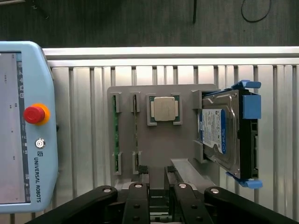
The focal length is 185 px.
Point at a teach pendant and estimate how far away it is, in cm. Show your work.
Pixel: (23, 125)
Edges: (29, 41), (29, 212)
Size in the image = 212 − 41 = 171 px
Real size ≈ 29.3 cm
Depth = focal length × real size ÷ size in the image = 185 × 29.3 ÷ 171 = 31.7 cm
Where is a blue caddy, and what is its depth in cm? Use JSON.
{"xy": [251, 107], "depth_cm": 19.8}
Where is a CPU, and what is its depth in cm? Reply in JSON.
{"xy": [164, 109], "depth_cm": 33.4}
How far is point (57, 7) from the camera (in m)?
1.171
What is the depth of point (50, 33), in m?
1.167
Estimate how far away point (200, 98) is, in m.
0.313
